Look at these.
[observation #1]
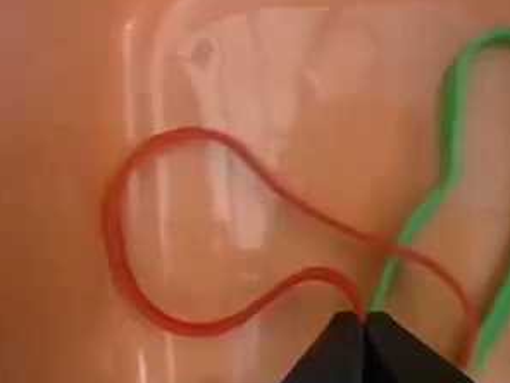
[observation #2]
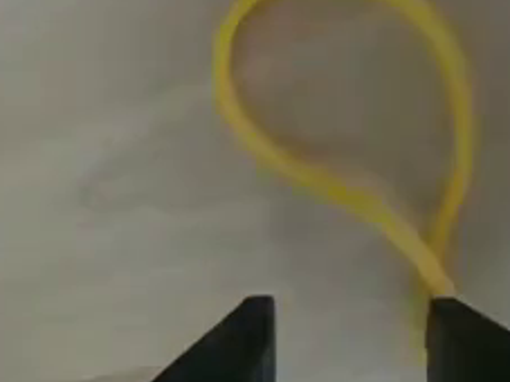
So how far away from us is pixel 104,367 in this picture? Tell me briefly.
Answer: In camera coordinates, pixel 104,367 has a depth of 13.3 centimeters.
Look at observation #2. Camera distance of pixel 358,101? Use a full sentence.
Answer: The distance between the camera and pixel 358,101 comes out to 10.1 centimeters.
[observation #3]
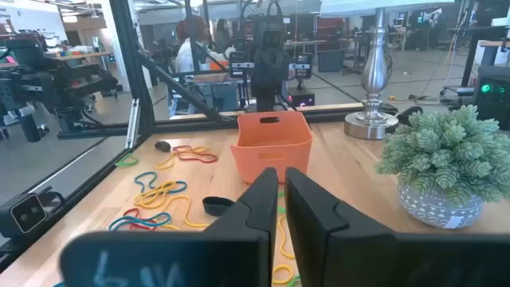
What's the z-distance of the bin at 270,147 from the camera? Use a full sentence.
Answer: The estimated depth of the bin at 270,147 from the camera is 40.9 centimeters.
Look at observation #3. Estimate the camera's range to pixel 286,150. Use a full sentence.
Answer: Relative to the camera, pixel 286,150 sits at a depth of 40.9 centimeters.
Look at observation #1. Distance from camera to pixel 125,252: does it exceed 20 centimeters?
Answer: No
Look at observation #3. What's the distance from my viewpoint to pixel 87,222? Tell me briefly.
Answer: The image puts pixel 87,222 at a depth of 39.3 centimeters.
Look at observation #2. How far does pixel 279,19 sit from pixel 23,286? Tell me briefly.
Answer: Straight-line distance, pixel 23,286 to pixel 279,19: 6.6 centimeters.
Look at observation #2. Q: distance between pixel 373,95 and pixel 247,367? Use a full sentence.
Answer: In the real scene, pixel 373,95 and pixel 247,367 are separated by 4.2 centimeters, point to point.
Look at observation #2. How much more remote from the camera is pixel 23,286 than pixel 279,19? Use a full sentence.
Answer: The camera's distance to pixel 23,286 is greater than its distance to pixel 279,19 by 3.0 centimeters.
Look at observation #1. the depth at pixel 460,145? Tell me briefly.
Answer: Along the camera's viewing axis, pixel 460,145 is 11.2 centimeters out.
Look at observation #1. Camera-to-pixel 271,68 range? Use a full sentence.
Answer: From where the picture was taken, pixel 271,68 is about 11.8 centimeters away.
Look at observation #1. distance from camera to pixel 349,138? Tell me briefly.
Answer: Pixel 349,138 sits 11.5 centimeters from the camera.
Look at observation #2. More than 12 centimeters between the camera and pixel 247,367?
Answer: No
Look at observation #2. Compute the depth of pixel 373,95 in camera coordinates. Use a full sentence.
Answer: From the look of it, pixel 373,95 is 10.0 centimeters from the camera.
